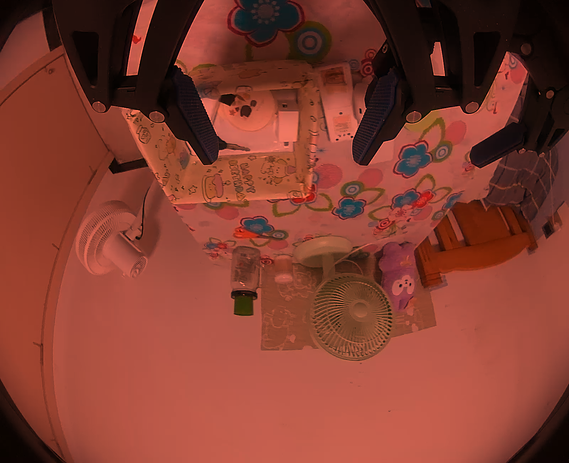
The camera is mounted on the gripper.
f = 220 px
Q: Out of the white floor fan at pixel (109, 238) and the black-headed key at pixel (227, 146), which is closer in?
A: the black-headed key
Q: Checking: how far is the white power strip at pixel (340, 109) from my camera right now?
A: ~0.260 meters
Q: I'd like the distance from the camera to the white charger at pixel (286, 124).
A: ~0.253 meters
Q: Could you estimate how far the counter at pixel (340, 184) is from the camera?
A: ~0.412 meters
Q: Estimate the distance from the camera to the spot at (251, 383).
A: ~0.513 meters
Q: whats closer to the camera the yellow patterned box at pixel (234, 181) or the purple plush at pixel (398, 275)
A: the yellow patterned box
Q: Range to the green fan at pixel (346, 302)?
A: ~0.439 meters
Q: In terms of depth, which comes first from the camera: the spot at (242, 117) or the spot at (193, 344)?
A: the spot at (242, 117)
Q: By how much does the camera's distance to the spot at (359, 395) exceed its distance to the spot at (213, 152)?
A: ~0.362 meters
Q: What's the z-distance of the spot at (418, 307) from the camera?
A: ~0.611 meters
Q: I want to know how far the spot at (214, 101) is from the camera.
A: ~0.226 meters
